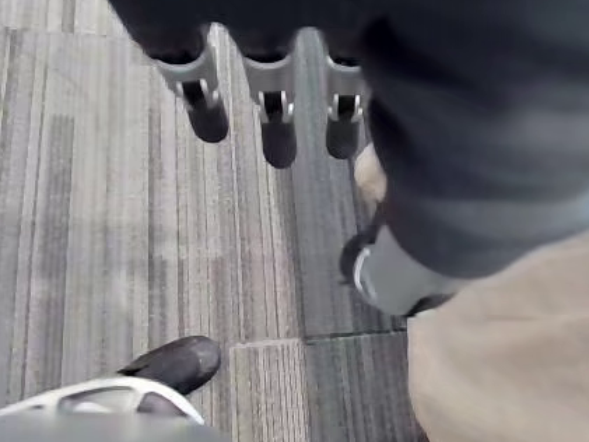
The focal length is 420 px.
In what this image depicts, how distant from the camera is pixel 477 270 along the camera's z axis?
0.284 ft

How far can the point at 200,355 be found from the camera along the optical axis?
0.533 meters

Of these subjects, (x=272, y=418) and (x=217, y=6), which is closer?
(x=217, y=6)

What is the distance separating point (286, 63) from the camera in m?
0.145

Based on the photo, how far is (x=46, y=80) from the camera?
0.602 m

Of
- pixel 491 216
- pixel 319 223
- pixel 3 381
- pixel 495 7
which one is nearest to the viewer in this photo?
pixel 495 7

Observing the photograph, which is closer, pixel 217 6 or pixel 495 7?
pixel 495 7

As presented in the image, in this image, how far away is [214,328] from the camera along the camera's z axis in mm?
562

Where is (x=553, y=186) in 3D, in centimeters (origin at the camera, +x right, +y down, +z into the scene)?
(3.7, -0.5, 5.8)

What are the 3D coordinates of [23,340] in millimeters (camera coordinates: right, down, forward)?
(-316, 140, 515)

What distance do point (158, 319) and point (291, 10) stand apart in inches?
21.16

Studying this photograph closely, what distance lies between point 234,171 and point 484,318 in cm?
41.3

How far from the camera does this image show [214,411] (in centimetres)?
53.6

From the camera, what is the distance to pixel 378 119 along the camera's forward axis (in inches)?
2.63

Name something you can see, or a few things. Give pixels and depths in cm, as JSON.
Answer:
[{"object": "beige valance", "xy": [558, 427], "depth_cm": 26.1}]

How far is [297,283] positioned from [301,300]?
0.024 metres

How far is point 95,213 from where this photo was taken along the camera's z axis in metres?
0.570

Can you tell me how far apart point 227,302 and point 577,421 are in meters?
0.416
